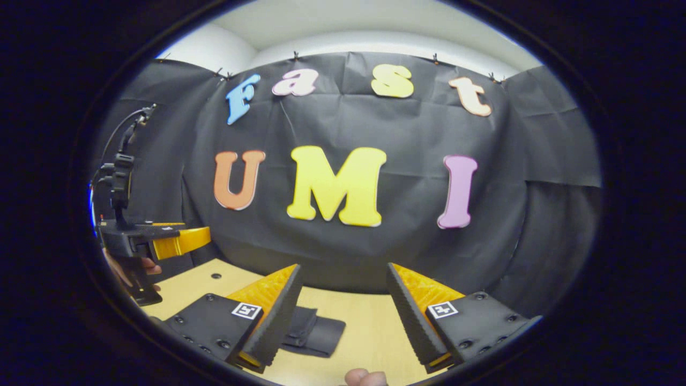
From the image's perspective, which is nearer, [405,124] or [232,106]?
[405,124]

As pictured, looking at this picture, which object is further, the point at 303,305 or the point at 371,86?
the point at 371,86

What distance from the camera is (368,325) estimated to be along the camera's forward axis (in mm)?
402

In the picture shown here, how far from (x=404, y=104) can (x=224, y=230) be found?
1.016 meters

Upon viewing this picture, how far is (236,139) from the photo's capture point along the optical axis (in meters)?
0.638

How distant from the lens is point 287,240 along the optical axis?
0.606 meters

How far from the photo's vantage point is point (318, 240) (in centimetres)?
58.4

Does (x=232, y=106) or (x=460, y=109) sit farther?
(x=232, y=106)

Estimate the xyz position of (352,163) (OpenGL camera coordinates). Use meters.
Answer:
(0.029, 0.131, -0.567)

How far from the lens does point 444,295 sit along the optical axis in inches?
3.09

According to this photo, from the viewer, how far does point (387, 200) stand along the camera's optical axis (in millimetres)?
556

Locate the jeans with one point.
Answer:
(316, 335)

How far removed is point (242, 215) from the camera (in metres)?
0.637

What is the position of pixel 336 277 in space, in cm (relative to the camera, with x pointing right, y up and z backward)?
(-2.9, -35.4, -60.4)

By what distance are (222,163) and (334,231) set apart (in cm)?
63.1

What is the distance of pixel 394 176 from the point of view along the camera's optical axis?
55.4cm

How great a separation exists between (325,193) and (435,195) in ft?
1.257

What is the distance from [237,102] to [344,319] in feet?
3.902
